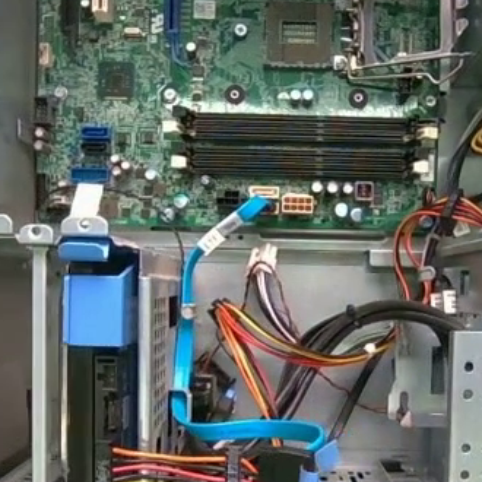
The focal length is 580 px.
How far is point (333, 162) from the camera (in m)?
0.342
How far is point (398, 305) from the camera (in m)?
0.293
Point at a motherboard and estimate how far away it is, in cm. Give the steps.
Pixel: (216, 76)
Endpoints: (38, 89), (441, 89)
Apparent size = 441 - 38 = 403 px
Real size ≈ 24.2 cm
Distance from the camera = focal length · real size / apparent size = 580 · 24.2 / 403 = 34.8 cm
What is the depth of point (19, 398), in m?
0.336
